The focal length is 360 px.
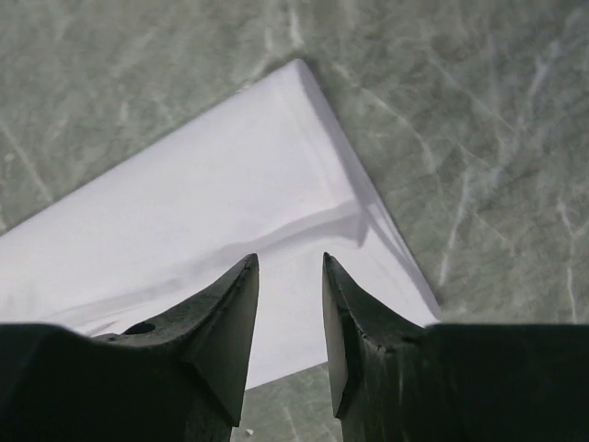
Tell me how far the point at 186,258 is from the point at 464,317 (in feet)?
0.69

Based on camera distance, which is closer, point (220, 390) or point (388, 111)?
point (220, 390)

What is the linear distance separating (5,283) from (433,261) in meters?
0.36

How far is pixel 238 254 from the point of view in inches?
10.47

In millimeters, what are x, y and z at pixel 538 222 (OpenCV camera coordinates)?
(146, 2, 220)

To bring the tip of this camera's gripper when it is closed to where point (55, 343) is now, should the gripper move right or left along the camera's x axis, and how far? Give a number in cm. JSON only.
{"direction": "left", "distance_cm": 1.9}

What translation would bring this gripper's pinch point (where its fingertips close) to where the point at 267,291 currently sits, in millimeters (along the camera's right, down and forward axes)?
(-21, 37, 127)

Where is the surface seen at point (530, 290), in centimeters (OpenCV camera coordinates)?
(15.3, 4.8, 24.0)

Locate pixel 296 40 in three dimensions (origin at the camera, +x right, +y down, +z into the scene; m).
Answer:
(-0.003, -0.099, 0.200)

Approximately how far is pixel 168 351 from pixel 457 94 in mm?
199

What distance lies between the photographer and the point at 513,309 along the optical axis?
0.815 ft

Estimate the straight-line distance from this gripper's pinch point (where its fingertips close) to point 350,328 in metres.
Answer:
0.07

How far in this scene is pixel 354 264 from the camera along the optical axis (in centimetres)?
25.4

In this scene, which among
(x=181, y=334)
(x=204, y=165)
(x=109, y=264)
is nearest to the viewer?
(x=181, y=334)

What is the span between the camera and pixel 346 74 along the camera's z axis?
0.666ft

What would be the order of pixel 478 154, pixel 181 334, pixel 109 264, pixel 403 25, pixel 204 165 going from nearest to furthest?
1. pixel 181 334
2. pixel 403 25
3. pixel 478 154
4. pixel 204 165
5. pixel 109 264

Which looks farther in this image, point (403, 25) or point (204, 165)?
point (204, 165)

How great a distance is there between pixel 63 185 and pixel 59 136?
0.122ft

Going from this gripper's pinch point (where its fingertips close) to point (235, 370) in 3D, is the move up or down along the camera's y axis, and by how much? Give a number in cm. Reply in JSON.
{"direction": "down", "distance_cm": 2.6}

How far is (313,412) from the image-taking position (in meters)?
0.33

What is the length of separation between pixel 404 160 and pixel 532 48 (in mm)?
84

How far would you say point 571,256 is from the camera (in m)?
0.23

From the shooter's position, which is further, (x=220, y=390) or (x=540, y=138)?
(x=540, y=138)

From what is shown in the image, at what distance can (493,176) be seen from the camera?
21.3cm

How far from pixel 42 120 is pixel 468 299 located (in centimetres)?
32.0

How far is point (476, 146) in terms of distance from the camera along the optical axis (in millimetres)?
208

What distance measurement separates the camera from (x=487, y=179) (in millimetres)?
214
